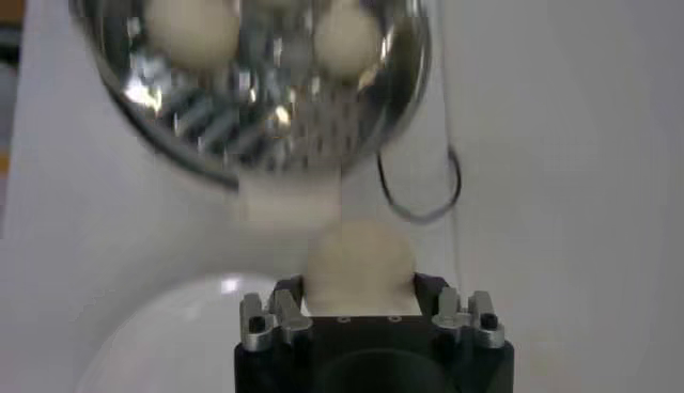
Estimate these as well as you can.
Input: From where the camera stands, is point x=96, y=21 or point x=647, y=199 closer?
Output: point x=96, y=21
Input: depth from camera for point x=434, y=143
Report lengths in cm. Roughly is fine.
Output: 60 cm
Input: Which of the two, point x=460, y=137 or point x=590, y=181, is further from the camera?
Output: point x=460, y=137
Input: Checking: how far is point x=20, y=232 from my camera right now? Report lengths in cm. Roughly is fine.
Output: 38 cm
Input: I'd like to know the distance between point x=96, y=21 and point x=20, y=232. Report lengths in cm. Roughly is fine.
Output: 25 cm
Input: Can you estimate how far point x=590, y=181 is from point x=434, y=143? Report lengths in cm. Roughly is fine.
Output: 24 cm
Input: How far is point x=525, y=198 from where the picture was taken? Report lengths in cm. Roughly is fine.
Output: 48 cm
